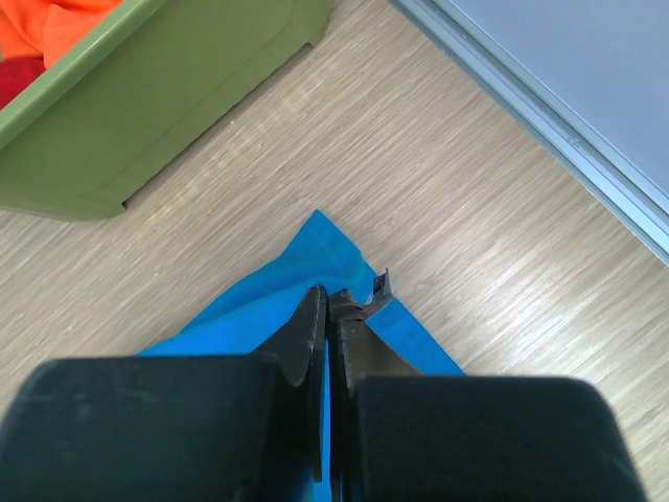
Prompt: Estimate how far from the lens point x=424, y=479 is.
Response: 1.1 in

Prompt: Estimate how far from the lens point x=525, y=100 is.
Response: 13.4 in

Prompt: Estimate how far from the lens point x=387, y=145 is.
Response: 14.0 in

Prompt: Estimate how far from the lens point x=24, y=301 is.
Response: 15.8 in

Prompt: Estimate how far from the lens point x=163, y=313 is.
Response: 14.7 in

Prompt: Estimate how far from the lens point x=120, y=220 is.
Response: 15.6 in

